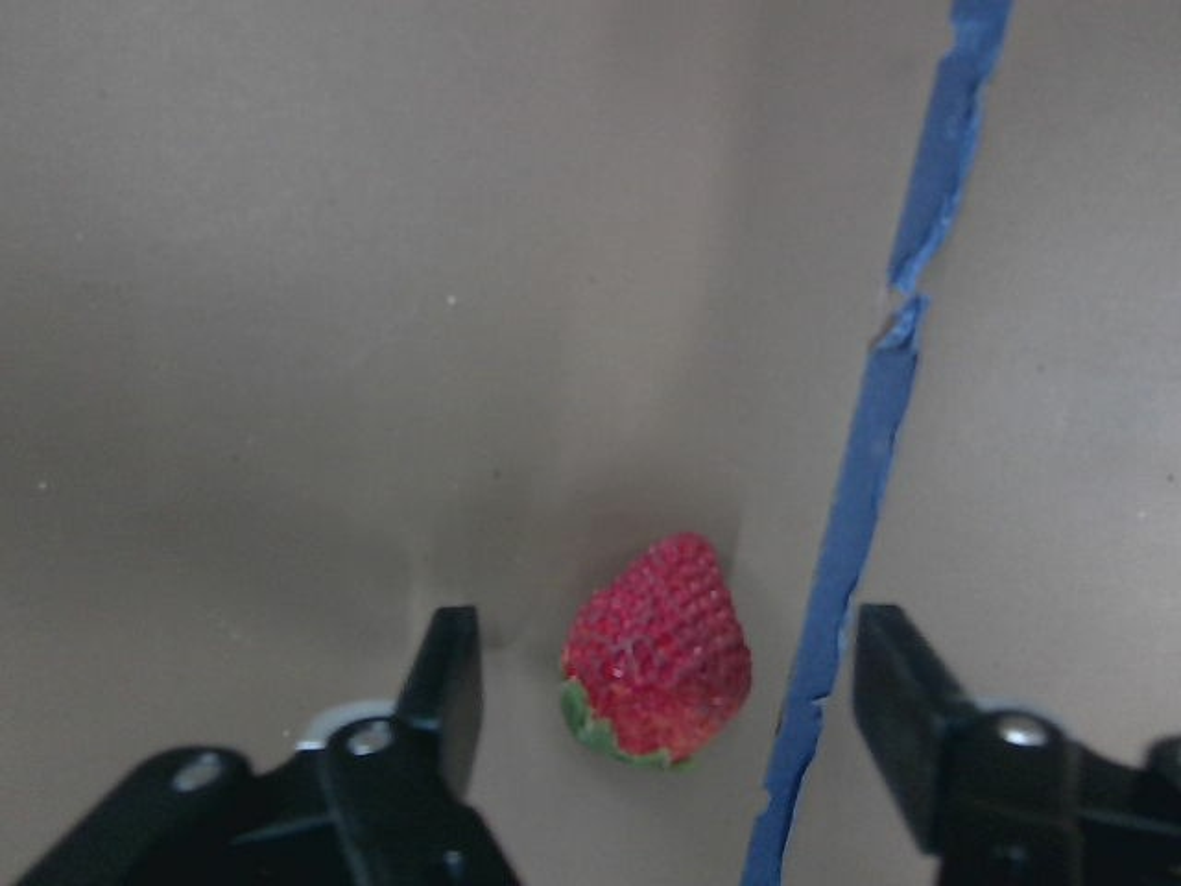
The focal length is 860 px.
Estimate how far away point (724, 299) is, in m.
0.143
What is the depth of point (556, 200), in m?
0.133
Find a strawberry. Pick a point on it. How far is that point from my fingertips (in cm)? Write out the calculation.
Where the fingertips would meet: pixel (667, 649), depth: about 15.9 cm
Strawberry: pixel (654, 656), depth: about 13.8 cm
Ahead = object depth - fingertip depth = 13.8 - 15.9 = -2.1 cm
Right of the fingertips: about -0.4 cm
Down from the fingertips: about -0.4 cm
Distance = sqrt(ahead^2 + right^2 + down^2) = sqrt((-2.1)^2 + (-0.4)^2 + (-0.4)^2) = 2.2 cm
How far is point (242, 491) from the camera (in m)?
0.142
